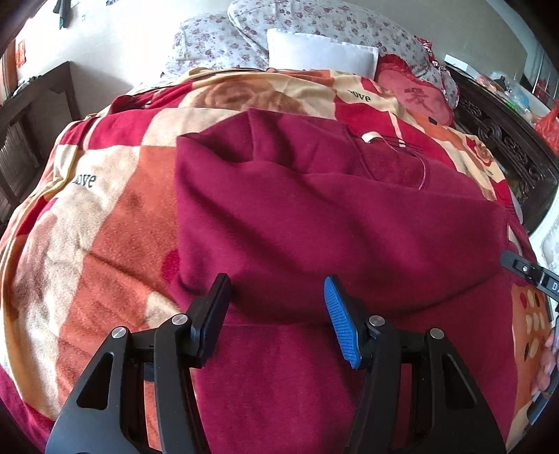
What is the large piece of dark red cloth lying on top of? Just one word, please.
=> Blanket
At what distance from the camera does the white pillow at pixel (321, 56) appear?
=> Approximately 0.521 meters
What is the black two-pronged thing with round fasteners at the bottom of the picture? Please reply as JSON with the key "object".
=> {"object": "gripper"}
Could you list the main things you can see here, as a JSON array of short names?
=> ["dark red garment", "patterned blanket", "grey patterned pillow", "white rectangular item", "dark wooden furniture", "black gripper"]
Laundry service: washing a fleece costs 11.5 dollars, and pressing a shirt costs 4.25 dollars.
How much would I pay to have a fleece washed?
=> Washing a fleece costs 11.5 dollars.
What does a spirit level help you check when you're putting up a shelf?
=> It helps you check whether the shelf is perfectly horizontal.
